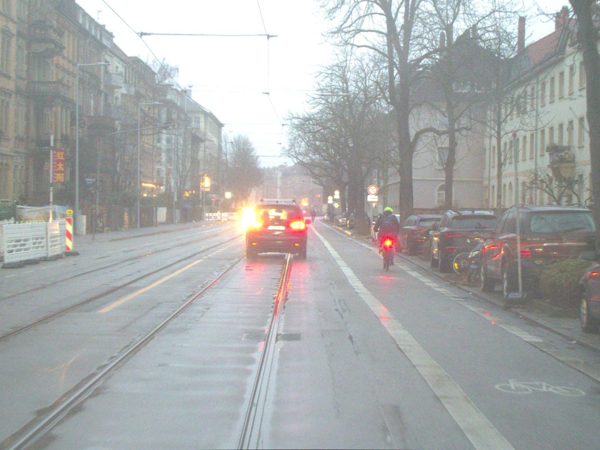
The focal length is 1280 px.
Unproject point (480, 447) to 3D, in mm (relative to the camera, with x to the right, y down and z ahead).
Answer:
(1205, 1478, 8593)

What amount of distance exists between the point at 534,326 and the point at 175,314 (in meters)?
5.48

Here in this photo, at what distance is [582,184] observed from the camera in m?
59.5

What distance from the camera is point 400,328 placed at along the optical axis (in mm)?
17340

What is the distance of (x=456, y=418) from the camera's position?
9671mm

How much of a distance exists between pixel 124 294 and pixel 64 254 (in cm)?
1514

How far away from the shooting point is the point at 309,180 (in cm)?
7556

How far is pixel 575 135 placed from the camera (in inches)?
2803

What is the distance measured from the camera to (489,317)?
20689 mm

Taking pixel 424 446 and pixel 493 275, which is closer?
pixel 424 446

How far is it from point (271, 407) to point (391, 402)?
1.09 metres

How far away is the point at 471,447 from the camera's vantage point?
8.47 metres

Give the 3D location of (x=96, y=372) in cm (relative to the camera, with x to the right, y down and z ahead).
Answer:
(-186, 134, 1176)

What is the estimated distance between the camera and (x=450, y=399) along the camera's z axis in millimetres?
10796

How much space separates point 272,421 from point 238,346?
5.18 meters

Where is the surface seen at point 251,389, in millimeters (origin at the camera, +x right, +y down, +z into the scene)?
(-413, 1398, 11035)

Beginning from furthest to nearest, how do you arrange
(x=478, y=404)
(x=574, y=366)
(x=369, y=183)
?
1. (x=369, y=183)
2. (x=574, y=366)
3. (x=478, y=404)

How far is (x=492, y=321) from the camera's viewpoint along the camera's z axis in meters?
19.8

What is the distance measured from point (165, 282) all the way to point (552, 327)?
9.38 m

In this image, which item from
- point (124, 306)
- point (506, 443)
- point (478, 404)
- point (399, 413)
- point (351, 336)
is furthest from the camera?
point (124, 306)

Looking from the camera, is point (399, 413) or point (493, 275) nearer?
point (399, 413)

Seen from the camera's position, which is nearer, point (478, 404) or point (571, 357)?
point (478, 404)

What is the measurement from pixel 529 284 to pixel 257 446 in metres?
14.4
